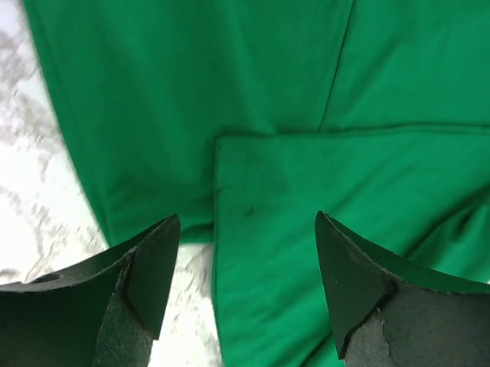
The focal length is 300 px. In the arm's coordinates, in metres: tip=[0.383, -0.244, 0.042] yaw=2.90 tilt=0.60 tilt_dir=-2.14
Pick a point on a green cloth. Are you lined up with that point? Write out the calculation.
Green cloth: pixel (363, 95)
Spot straight below the gripper: (239, 208)
Error right in the image ≈ 0.072 m
Error up in the image ≈ 0.060 m
Image right, in the arm's axes = (cos(yaw), sin(yaw)) = (cos(2.90), sin(2.90)) = (-0.971, 0.239)
Image up, in the arm's axes = (-sin(yaw), cos(yaw)) = (-0.239, -0.971)
Move = error right × image right + error up × image up = 0.072 × (-0.971, 0.239) + 0.060 × (-0.239, -0.971) = (-0.084, -0.041) m
Target = tip + move = (0.383, -0.244) + (-0.084, -0.041) = (0.299, -0.285) m
Length of the move = √((-0.084)² + (-0.041)²) = 0.093 m
Lined up (within 0.02 m)? 0.093 ≥ 0.02, so no
